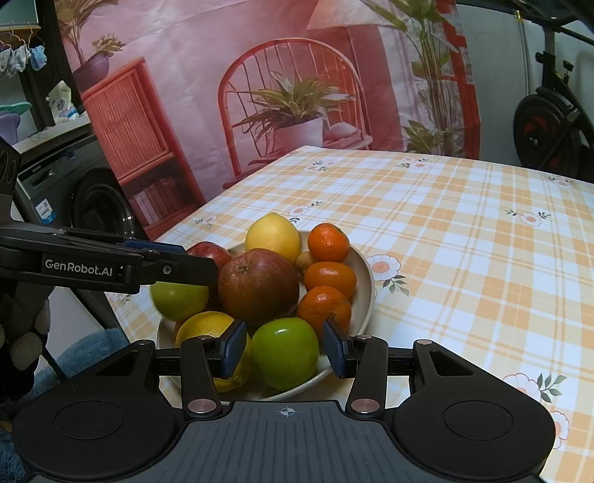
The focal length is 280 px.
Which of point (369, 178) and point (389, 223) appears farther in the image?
point (369, 178)

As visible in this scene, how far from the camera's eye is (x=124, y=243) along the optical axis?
186 mm

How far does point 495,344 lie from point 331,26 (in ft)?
2.630

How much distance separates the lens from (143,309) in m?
0.316

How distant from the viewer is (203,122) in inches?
25.15

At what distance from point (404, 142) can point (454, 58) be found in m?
0.399

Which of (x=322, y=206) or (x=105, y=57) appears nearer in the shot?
(x=322, y=206)

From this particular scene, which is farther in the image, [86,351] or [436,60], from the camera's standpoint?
[436,60]

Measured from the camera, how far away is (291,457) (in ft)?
0.139

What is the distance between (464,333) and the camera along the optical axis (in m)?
0.168

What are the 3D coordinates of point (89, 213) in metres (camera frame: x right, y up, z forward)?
(-0.794, 0.190, 0.913)

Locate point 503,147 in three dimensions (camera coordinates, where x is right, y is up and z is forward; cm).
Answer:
(119.4, 61.3, 106.2)

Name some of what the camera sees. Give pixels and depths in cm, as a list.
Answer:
- washing machine (74, 193): 77.6 cm

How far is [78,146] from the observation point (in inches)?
32.94

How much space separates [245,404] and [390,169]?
1.496ft

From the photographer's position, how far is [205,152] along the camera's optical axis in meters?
0.682

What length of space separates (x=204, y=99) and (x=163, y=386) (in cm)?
66.3

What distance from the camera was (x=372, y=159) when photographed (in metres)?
0.487
